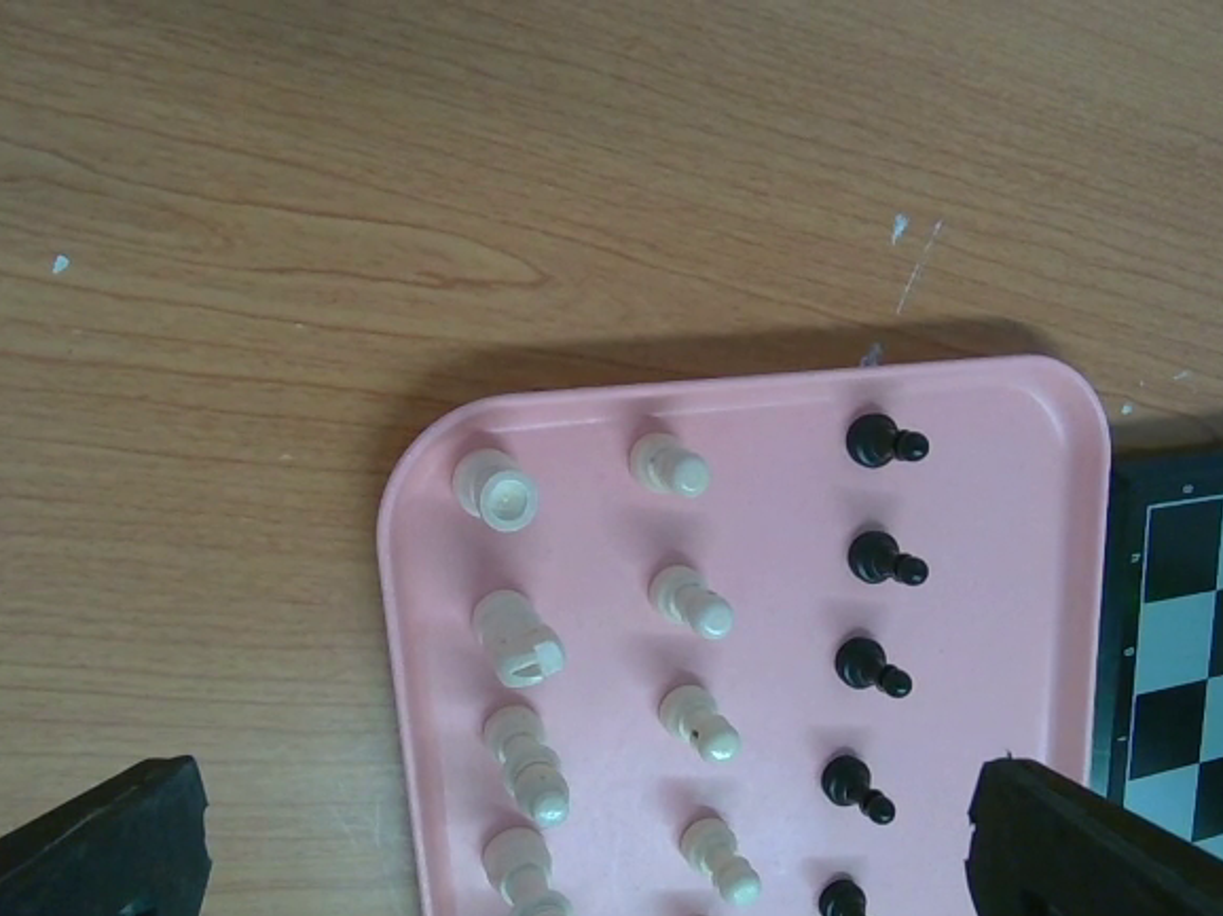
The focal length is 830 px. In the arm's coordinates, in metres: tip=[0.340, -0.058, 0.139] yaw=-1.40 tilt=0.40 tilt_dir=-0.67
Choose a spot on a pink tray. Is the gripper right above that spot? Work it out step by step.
Pink tray: at (1001, 506)
Spot straight below the gripper: (441, 568)
Error right in the picture ~ 0.174 m
Error up in the picture ~ 0.009 m
Picture right, in the arm's axes = (cos(yaw), sin(yaw)) = (cos(-1.40), sin(-1.40)) = (0.170, -0.985)
Picture up, in the arm's axes = (-sin(yaw), cos(yaw)) = (0.985, 0.170)
Move = error right * picture right + error up * picture up = 0.174 * (0.170, -0.985) + 0.009 * (0.985, 0.170) = (0.038, -0.170) m
Goal = tip + move = (0.340, -0.058) + (0.038, -0.170) = (0.378, -0.228) m
Length of the move = sqrt(0.038**2 + (-0.170)**2) = 0.174 m
Lined up (within 0.02 m)? 0.174 >= 0.02, so no
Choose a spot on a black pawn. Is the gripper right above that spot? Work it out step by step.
Black pawn: at (874, 555)
Spot straight below the gripper: (441, 568)
Error right in the picture ~ 0.124 m
Error up in the picture ~ -0.003 m
Picture right, in the arm's axes = (cos(yaw), sin(yaw)) = (cos(-1.40), sin(-1.40)) = (0.170, -0.985)
Picture up, in the arm's axes = (-sin(yaw), cos(yaw)) = (0.985, 0.170)
Move = error right * picture right + error up * picture up = 0.124 * (0.170, -0.985) + (-0.003) * (0.985, 0.170) = (0.018, -0.123) m
Goal = tip + move = (0.340, -0.058) + (0.018, -0.123) = (0.358, -0.181) m
Length of the move = sqrt(0.018**2 + (-0.123)**2) = 0.124 m
Lined up (within 0.02 m)? 0.124 >= 0.02, so no
